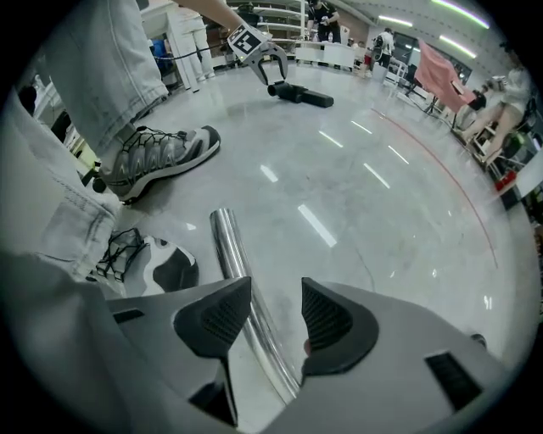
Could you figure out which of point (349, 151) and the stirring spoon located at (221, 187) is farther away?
I can't spot any stirring spoon.

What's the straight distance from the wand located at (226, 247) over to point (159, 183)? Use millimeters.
about 257 mm

